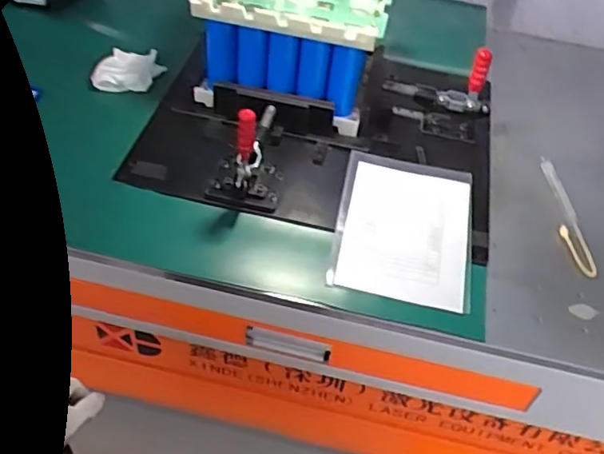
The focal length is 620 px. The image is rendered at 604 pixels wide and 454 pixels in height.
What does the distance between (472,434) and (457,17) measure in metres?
0.733

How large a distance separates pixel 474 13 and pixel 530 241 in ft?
1.817

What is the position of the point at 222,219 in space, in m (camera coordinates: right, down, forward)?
(-0.096, -0.009, 0.753)

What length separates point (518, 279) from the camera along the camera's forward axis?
0.734 meters

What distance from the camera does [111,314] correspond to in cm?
79.4

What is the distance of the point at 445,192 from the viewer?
2.663ft

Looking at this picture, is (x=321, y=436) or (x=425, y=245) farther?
(x=321, y=436)

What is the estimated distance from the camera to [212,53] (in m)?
0.899

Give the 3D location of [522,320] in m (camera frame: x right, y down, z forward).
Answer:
(0.248, 0.105, 0.700)

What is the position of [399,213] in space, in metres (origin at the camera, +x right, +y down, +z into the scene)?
(0.121, -0.017, 0.779)

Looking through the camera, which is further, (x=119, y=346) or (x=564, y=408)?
(x=119, y=346)

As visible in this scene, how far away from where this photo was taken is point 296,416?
3.828 ft

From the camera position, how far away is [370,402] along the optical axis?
1.072 m

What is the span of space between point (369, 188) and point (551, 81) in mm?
423

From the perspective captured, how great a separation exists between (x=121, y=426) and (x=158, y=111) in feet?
2.510

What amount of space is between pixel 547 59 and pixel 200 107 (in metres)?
0.604

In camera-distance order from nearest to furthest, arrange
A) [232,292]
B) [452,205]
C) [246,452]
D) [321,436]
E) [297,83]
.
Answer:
1. [232,292]
2. [452,205]
3. [297,83]
4. [321,436]
5. [246,452]

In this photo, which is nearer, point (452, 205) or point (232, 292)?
point (232, 292)

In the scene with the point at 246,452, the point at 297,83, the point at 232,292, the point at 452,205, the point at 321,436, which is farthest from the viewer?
the point at 246,452

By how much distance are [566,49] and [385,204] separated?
539 mm

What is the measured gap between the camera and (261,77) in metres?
0.891

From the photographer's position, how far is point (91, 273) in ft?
2.413

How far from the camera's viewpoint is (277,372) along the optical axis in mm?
1078
